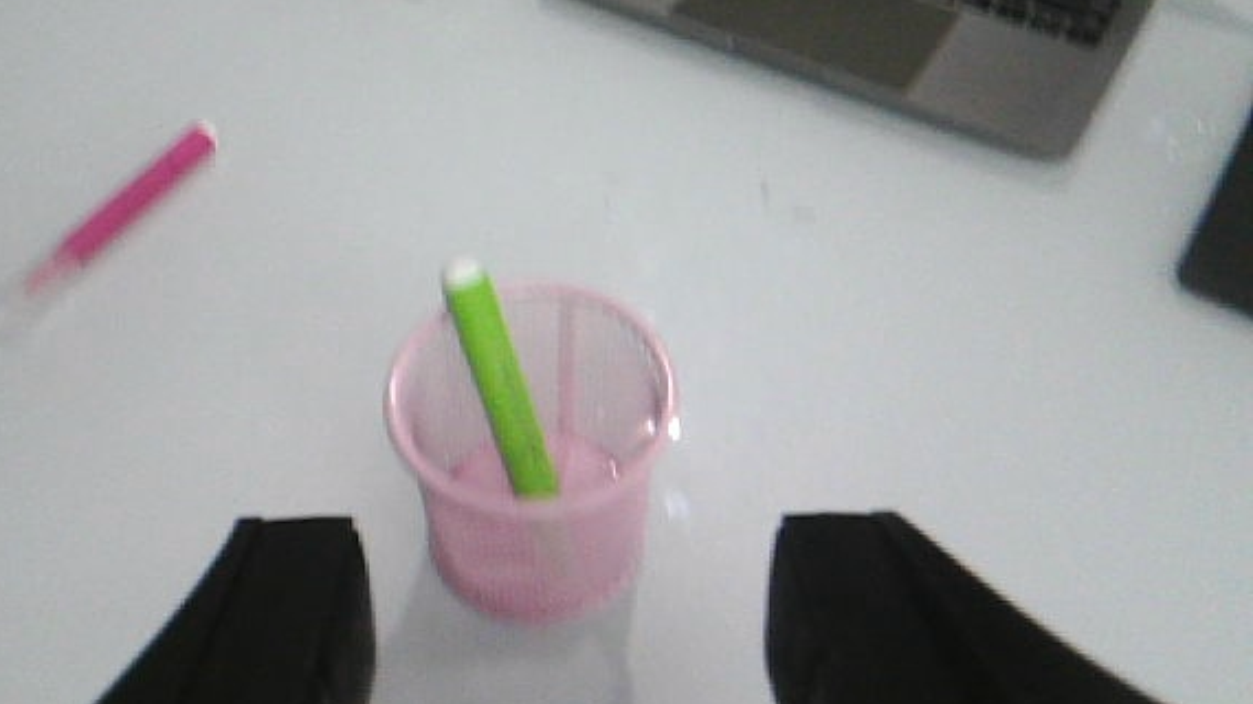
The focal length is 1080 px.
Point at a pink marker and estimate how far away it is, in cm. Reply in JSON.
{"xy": [93, 236], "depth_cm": 49.3}
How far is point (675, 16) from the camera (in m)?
0.59
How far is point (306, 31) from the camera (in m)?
0.60
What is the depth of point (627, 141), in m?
0.54
